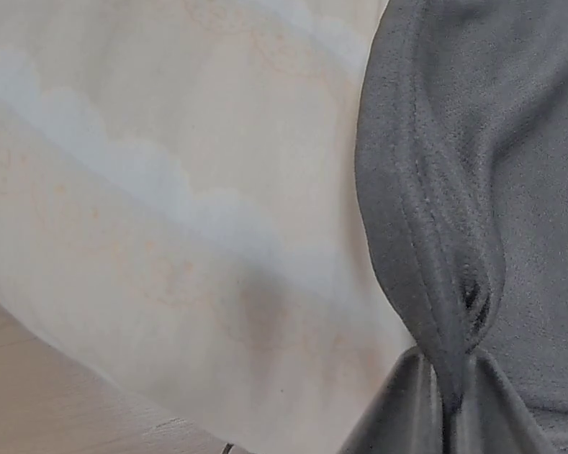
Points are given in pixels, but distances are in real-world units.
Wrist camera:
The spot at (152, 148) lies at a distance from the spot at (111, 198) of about 1.8 centimeters.
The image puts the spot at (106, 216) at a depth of 10.5 centimeters.
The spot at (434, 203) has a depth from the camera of 10.4 centimeters.
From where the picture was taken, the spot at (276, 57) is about 12.2 centimeters away.
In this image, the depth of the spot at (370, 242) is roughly 10.8 centimeters.
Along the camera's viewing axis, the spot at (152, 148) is 11.0 centimeters out.
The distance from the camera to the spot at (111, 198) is 10.6 centimeters.
